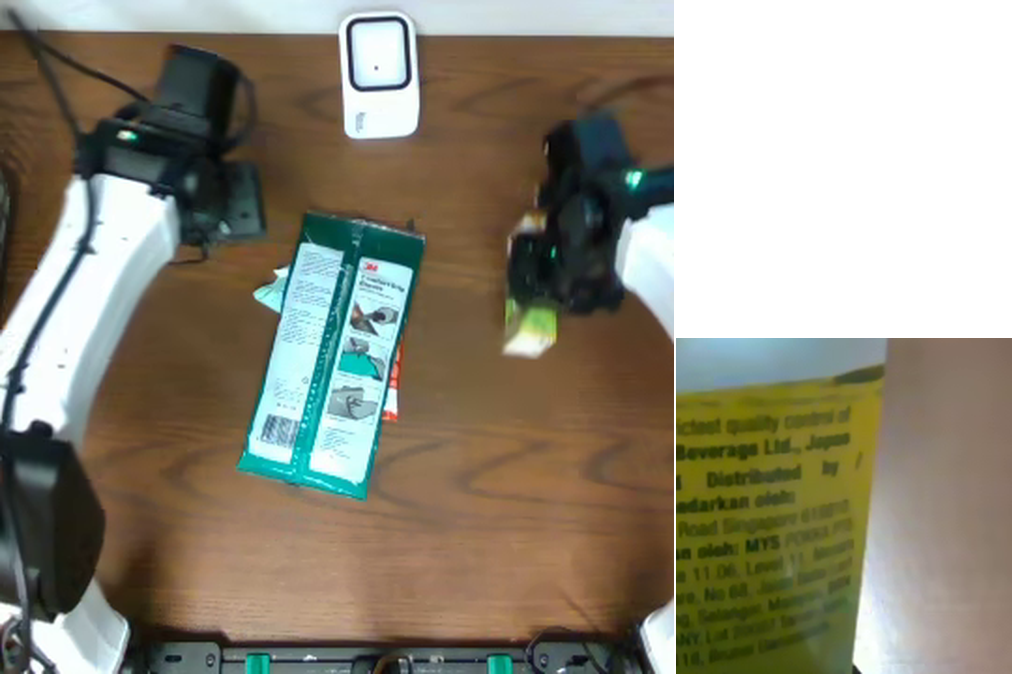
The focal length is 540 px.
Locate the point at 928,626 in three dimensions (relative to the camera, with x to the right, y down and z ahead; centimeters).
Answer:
(2.8, 4.3, 20.4)

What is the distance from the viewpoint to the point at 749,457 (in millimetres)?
50

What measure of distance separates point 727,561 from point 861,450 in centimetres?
1.8

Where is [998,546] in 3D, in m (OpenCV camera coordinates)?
(0.049, 0.013, 0.194)

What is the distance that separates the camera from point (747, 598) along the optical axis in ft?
0.174

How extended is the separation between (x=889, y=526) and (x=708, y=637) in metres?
0.137

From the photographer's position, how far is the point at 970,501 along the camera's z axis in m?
0.186

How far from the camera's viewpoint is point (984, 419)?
17.6 centimetres

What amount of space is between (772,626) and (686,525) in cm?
1.4

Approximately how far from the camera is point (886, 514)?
0.185 metres

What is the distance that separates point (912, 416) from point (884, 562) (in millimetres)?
51

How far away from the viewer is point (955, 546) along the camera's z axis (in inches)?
7.56

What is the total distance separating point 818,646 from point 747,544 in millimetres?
15

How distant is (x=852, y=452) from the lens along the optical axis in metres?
0.057

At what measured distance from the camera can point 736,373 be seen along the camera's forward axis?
0.158ft

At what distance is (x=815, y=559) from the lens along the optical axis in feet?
0.186

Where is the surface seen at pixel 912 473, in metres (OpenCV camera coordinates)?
(0.020, -0.010, 0.180)
